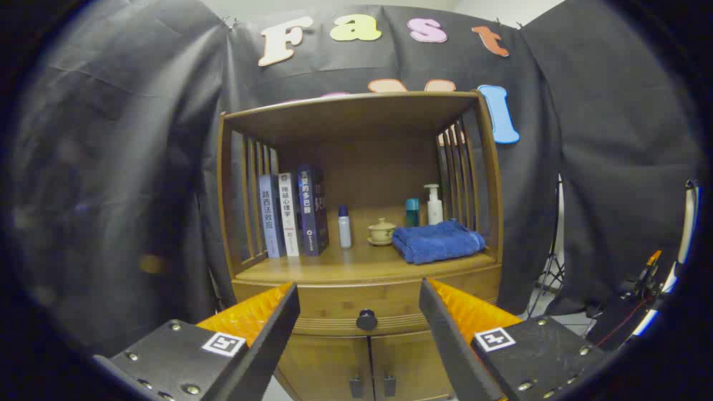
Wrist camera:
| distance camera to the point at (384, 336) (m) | 0.380 |
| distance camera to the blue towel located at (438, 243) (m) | 0.449 |
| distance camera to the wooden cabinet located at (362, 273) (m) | 0.430 |
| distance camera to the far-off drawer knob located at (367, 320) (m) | 0.358 |
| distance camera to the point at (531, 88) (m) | 0.770 |
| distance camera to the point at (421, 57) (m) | 0.792 |
